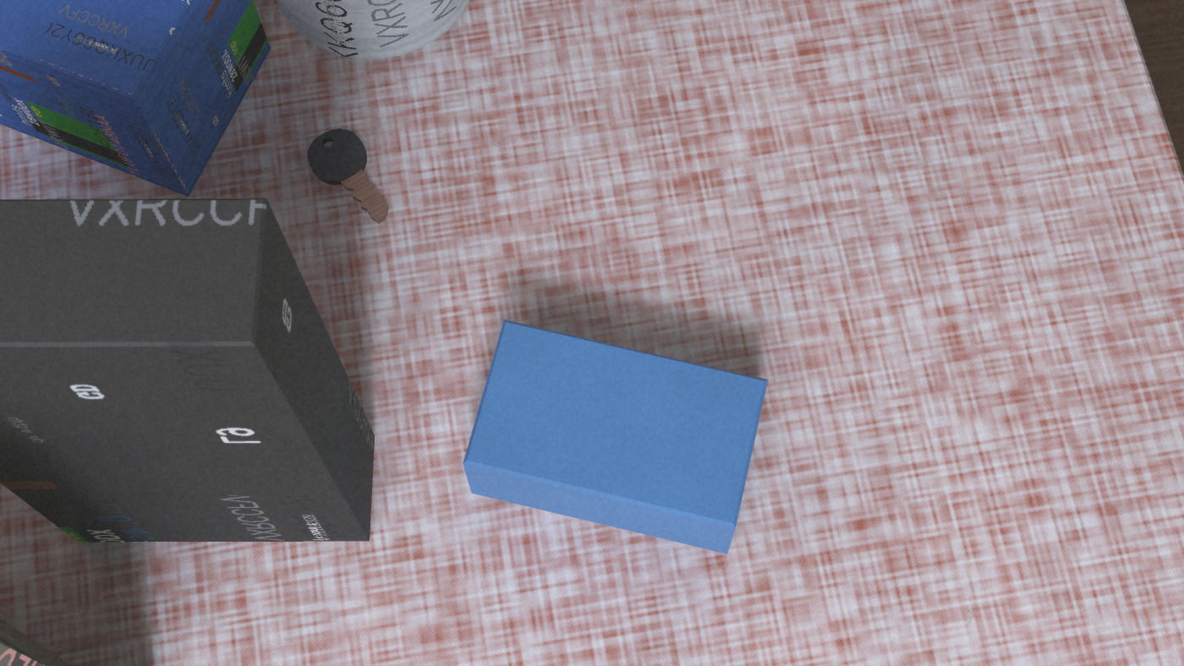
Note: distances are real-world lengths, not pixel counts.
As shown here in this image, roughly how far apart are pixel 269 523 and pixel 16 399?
128mm

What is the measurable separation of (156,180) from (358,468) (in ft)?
0.47

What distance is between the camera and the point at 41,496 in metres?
0.47

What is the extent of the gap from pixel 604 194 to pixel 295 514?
0.16m

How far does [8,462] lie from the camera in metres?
0.44

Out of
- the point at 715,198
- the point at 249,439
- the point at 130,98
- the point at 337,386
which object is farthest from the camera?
the point at 715,198

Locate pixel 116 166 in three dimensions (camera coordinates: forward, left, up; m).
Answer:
(0.572, 0.169, 0.059)

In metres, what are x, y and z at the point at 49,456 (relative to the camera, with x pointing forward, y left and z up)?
(0.434, 0.146, -0.033)

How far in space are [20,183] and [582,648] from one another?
0.26 meters

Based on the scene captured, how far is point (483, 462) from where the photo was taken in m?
0.50

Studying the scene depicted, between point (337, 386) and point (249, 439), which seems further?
point (337, 386)

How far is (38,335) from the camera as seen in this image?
354 mm

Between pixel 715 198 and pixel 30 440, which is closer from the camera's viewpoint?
pixel 30 440

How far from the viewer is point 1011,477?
532 millimetres

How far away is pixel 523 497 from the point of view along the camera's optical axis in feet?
1.70

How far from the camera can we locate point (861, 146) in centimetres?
57.6

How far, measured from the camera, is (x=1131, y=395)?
1.777 ft
